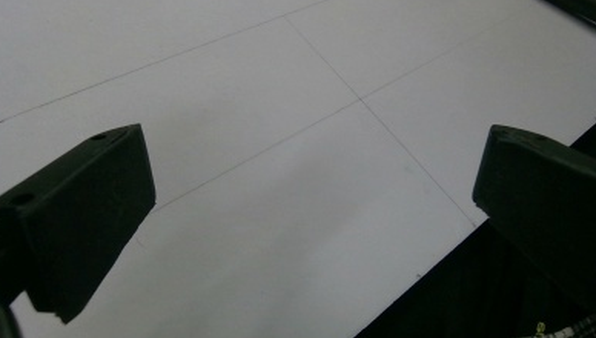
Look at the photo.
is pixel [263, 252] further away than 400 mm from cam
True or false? false
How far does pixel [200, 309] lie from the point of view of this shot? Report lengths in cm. Pixel [200, 309] sits about 15.5 cm away.
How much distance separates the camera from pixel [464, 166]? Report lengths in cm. Maybe 21.7 cm.
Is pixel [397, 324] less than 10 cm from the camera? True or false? false
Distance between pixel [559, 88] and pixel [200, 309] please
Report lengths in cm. 30.4 cm or so.
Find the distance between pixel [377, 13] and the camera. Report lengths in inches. 10.8 in or so.
